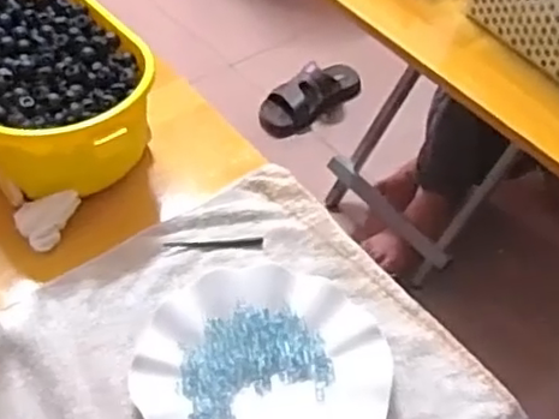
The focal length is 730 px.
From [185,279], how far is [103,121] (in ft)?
0.477

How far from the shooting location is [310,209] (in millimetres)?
675

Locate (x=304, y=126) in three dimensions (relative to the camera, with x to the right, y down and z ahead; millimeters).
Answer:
(51, -167, 1494)

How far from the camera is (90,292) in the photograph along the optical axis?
0.590 meters

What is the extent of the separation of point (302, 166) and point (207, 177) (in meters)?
0.751

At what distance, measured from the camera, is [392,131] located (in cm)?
131.8

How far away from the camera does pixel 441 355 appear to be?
0.581m

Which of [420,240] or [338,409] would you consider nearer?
[338,409]

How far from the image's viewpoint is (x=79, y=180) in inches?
24.63

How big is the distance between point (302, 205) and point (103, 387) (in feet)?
0.810

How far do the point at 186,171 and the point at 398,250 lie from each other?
62.4cm

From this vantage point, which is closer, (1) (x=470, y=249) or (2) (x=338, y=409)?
(2) (x=338, y=409)

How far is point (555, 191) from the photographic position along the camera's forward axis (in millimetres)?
1239

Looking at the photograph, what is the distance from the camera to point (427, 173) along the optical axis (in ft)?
4.102

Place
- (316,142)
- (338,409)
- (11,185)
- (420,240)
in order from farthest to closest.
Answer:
(316,142)
(420,240)
(11,185)
(338,409)

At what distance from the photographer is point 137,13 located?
1.705m

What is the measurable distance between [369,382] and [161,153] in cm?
30.7

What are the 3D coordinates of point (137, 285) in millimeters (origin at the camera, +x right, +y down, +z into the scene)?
(-118, 63, 601)

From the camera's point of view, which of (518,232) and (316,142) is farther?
(316,142)

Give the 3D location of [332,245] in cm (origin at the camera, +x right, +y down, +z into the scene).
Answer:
(4.6, 3.2, 64.7)

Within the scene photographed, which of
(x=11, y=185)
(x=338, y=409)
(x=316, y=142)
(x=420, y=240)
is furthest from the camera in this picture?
(x=316, y=142)

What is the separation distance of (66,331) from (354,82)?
1.103m

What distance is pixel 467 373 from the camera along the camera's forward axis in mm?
572
